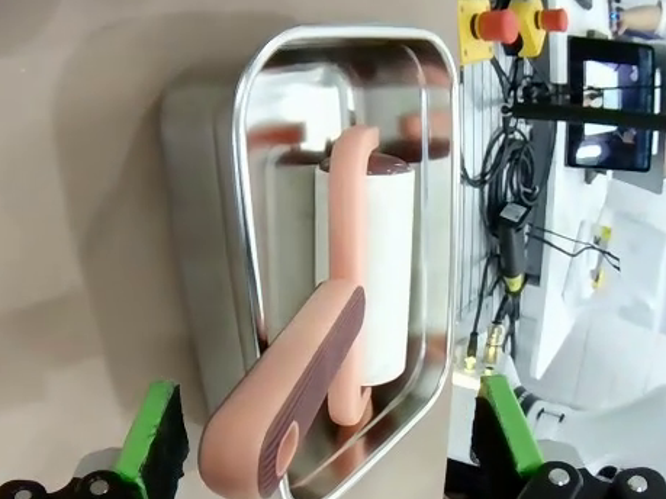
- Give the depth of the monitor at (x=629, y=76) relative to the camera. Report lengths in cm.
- 82.3 centimetres
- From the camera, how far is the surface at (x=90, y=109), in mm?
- 154 millimetres
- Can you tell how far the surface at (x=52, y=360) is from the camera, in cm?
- 15.9 centimetres
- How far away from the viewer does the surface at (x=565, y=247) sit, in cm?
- 100.6 centimetres
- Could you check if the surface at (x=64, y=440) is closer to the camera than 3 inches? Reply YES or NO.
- NO
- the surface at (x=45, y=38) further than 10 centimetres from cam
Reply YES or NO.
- YES
